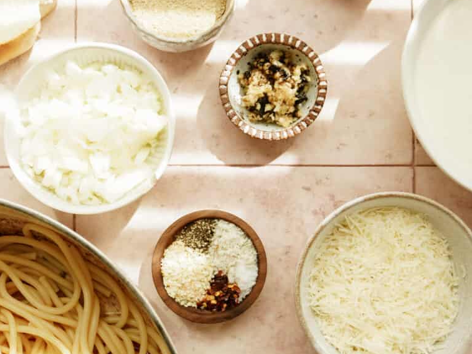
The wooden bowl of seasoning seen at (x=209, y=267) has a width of 71 millimeters.
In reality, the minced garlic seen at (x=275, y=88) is 45 millimeters wide.
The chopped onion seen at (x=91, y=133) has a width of 90 millimeters.
